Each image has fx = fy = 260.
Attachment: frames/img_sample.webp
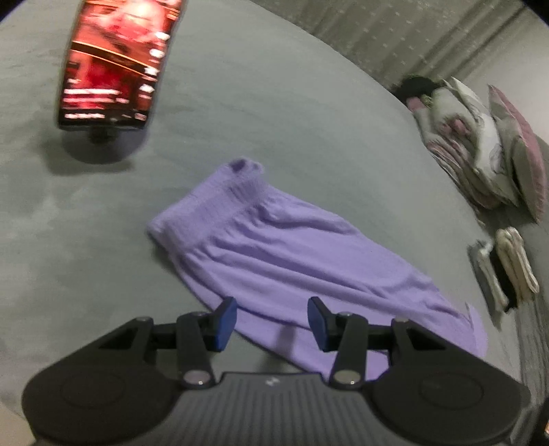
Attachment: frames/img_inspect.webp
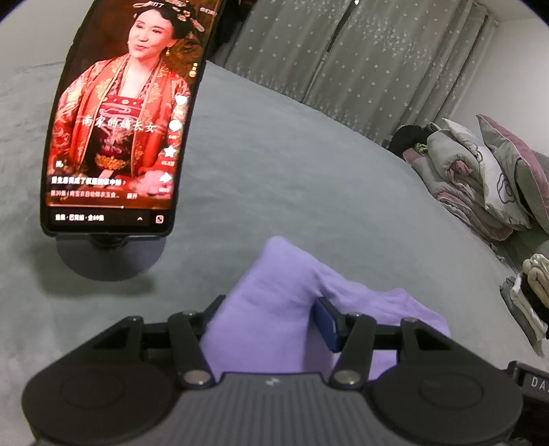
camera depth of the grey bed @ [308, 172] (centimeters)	39.6
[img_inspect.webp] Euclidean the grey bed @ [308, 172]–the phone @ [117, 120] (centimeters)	33.0
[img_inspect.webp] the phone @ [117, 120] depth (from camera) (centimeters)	9.9
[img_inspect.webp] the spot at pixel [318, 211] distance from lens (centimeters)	30.3
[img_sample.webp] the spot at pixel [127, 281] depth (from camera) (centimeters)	13.8
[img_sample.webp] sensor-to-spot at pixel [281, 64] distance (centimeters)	47.3
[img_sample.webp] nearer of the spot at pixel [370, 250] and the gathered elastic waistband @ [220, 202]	gathered elastic waistband @ [220, 202]
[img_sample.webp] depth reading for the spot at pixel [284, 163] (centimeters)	27.6
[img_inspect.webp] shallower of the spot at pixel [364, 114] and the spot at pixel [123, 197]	spot at pixel [123, 197]
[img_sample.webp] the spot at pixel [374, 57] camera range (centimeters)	174.6
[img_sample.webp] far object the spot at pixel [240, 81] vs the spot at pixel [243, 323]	spot at pixel [240, 81]
